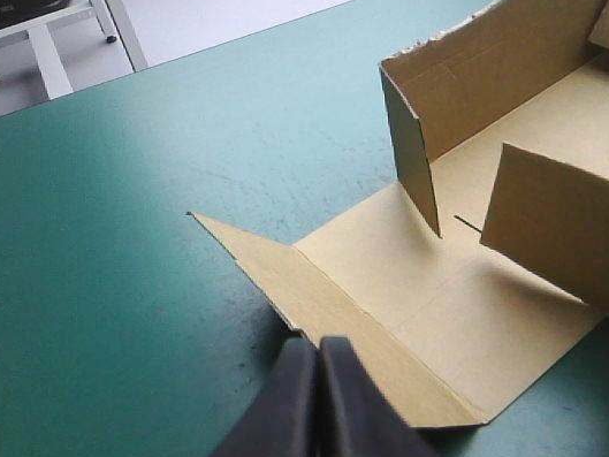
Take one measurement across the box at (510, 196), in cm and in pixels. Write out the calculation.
Real span ≈ 20.6 cm
Edges: (396, 55), (606, 315)
Apparent span = √((606 - 396)² + (315 - 55)²) = 334 px
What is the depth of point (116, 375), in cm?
34.8
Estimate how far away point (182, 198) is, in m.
0.47
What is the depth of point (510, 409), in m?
0.30
